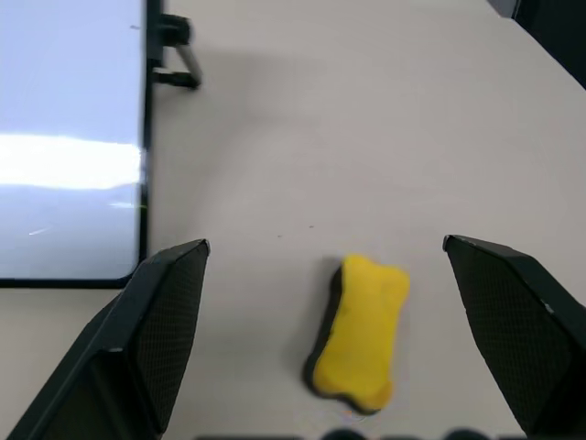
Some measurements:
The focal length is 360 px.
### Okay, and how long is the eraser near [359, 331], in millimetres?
73mm

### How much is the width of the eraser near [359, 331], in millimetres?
40mm

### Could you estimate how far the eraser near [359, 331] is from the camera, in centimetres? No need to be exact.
18cm

